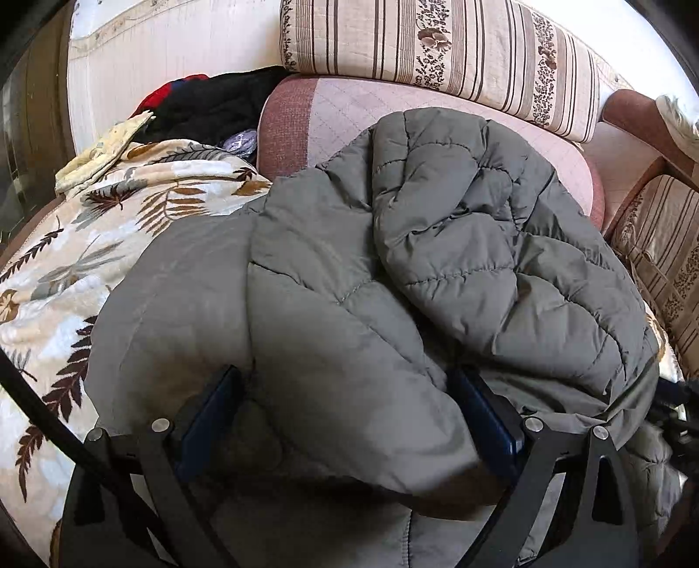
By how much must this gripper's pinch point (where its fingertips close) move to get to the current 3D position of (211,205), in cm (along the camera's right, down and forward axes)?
(-18.7, -15.4, 19.1)

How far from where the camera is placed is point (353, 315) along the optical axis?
0.332 ft

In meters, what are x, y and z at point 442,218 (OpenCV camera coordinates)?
(0.039, -0.030, 0.102)

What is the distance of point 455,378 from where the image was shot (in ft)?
0.33

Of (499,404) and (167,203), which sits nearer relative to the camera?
(499,404)

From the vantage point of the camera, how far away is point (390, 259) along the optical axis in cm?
9.9

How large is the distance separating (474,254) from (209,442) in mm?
117

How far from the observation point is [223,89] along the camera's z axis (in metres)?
0.42

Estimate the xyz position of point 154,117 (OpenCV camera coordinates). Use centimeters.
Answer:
(-46.2, -41.8, 41.3)

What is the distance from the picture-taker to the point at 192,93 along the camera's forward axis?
0.41 m

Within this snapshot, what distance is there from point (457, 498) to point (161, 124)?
734 millimetres

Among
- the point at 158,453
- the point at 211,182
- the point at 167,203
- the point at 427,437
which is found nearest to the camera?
the point at 158,453

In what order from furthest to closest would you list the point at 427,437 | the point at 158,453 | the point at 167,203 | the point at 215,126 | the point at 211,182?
the point at 215,126 > the point at 211,182 > the point at 167,203 > the point at 427,437 > the point at 158,453

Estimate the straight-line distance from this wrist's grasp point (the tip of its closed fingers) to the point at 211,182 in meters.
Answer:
0.37

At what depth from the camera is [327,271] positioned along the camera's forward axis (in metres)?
0.11

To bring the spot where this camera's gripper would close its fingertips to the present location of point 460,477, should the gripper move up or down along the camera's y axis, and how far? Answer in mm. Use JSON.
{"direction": "down", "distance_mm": 23}

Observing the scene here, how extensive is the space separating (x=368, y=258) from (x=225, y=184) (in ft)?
1.15

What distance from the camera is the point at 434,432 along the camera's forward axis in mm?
78

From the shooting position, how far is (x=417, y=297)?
94 millimetres

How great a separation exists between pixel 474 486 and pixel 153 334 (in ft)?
0.48

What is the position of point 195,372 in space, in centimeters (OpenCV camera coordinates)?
(-6.5, 3.4, 9.8)

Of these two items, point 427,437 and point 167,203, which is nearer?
point 427,437

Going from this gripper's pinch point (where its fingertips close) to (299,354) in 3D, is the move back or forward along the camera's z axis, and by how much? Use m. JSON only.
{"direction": "back", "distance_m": 0.038}

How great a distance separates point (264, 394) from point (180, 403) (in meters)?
0.04

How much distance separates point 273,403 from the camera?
0.317ft

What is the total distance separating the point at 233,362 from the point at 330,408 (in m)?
0.05

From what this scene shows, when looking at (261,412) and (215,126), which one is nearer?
(261,412)
